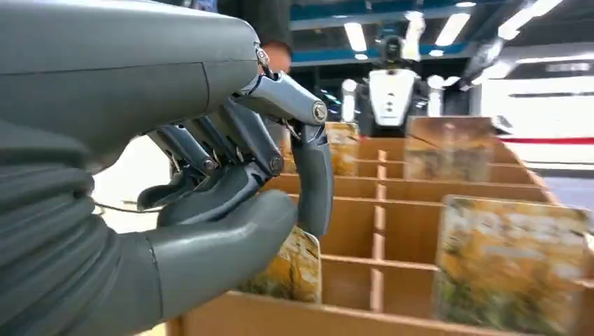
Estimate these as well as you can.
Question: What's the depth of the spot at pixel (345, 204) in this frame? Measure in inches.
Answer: 7.5

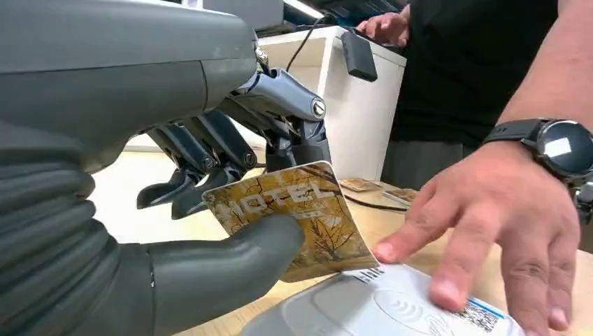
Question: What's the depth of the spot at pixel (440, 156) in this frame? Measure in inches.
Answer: 26.1

